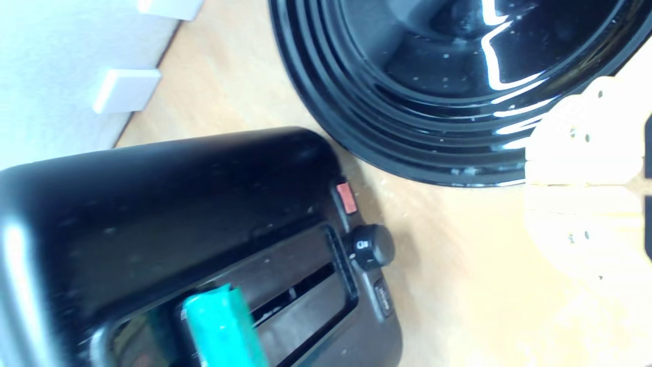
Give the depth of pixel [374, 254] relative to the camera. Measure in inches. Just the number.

10.0

